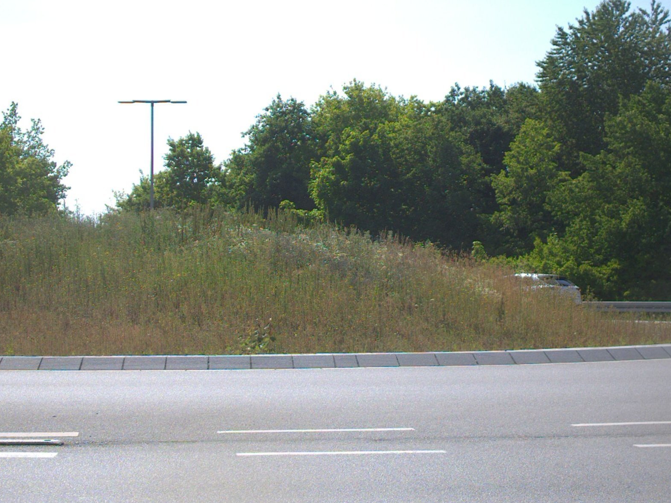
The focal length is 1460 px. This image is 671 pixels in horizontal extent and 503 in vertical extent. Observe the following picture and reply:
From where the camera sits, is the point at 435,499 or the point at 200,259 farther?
the point at 200,259

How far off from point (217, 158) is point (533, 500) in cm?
7024

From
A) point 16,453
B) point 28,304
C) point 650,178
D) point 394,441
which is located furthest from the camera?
point 650,178

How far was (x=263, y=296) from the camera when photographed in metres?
24.7

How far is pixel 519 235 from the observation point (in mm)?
67703

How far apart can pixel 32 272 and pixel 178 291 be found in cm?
433

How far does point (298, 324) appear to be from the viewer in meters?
23.7

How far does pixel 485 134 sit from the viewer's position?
73535mm

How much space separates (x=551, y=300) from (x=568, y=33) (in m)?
51.2

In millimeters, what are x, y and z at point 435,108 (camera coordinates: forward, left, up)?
(78881, -5430, 7690)

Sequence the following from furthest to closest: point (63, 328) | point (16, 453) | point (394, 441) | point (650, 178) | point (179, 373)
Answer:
point (650, 178) → point (63, 328) → point (179, 373) → point (394, 441) → point (16, 453)

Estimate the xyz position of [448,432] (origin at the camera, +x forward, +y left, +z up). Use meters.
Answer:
(11.71, -0.91, -1.44)

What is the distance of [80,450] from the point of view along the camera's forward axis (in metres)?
10.5

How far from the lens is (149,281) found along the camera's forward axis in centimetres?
2599

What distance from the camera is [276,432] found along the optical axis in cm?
1158

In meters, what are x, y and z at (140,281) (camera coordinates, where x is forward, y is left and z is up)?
(25.77, 3.47, -0.54)

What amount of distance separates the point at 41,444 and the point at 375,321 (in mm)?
13130

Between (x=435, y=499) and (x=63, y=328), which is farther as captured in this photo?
(x=63, y=328)

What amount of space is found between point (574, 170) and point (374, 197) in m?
9.59

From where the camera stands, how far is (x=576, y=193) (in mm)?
59479

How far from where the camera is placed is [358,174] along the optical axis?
7034 cm

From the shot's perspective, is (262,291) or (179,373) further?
(262,291)

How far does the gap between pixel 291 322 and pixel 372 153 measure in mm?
47042
